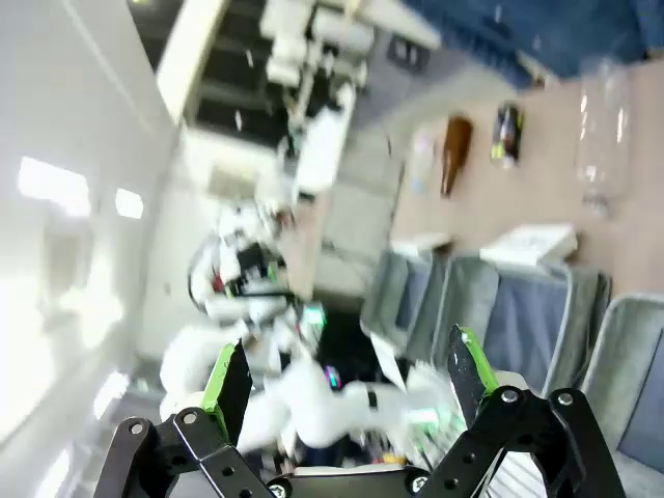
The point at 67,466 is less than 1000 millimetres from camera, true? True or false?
False
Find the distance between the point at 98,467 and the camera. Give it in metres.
2.74 metres
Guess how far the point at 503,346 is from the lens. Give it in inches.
24 inches
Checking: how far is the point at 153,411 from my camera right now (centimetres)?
433 centimetres
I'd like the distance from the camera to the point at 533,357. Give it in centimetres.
53 centimetres
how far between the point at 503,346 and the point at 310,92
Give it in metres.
4.59 metres
